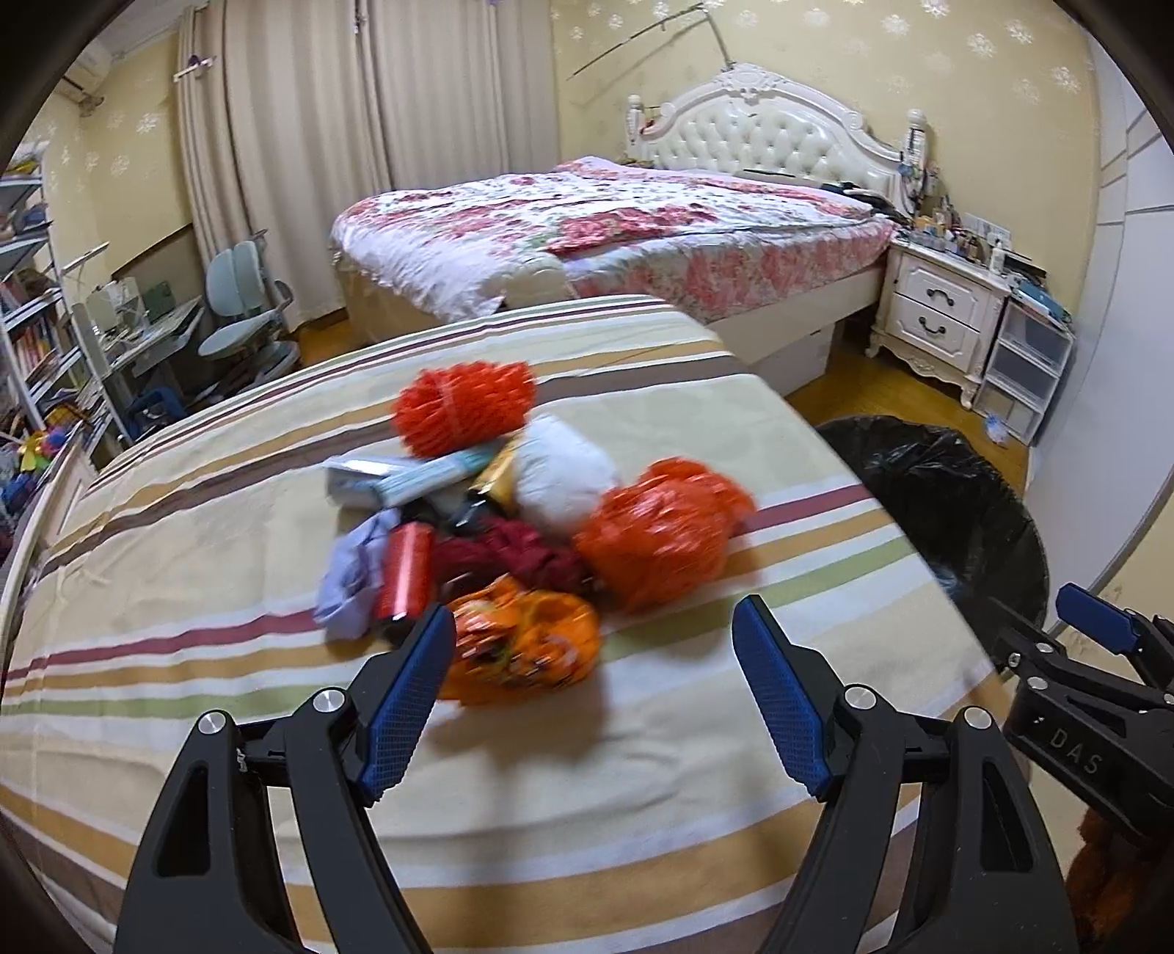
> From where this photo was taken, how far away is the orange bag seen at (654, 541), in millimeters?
The orange bag seen at (654, 541) sits about 148mm away.
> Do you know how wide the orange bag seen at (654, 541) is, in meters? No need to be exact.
About 0.04m.
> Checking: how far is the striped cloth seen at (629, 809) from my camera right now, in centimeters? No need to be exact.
Its depth is about 12cm.
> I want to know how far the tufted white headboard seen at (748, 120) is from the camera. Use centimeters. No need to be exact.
That's 165cm.
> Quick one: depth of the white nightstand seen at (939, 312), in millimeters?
I'd estimate 1247mm.
